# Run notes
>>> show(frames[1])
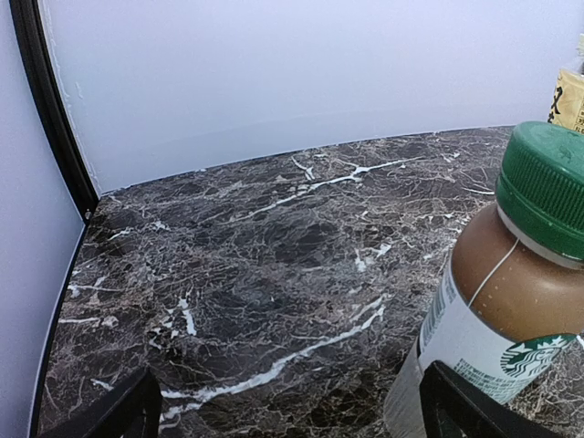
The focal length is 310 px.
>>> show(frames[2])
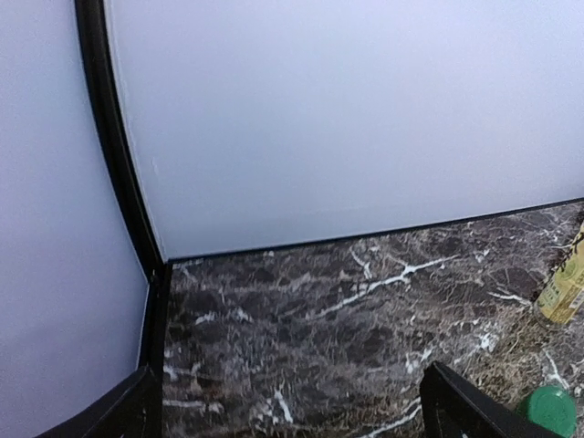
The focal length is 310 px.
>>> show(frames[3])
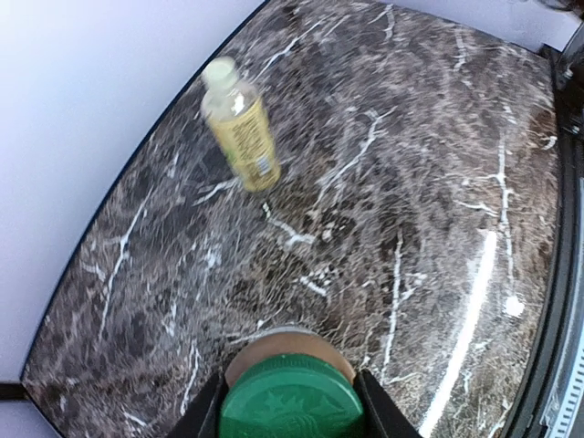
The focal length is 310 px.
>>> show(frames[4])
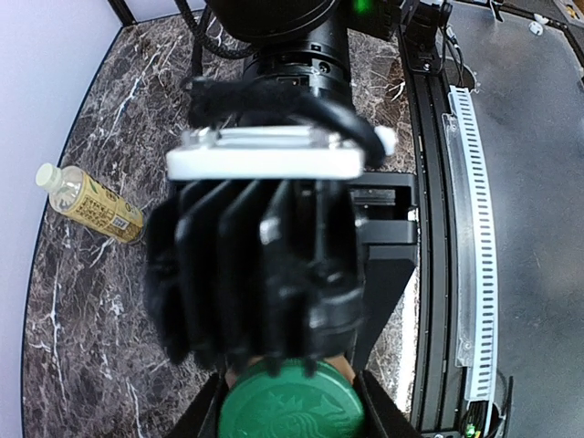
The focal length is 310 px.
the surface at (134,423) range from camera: 384 mm
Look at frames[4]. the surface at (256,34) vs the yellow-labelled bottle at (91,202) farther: the yellow-labelled bottle at (91,202)
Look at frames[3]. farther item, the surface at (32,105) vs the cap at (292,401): the surface at (32,105)
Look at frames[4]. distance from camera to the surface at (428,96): 490 mm
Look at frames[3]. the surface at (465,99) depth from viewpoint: 467 mm
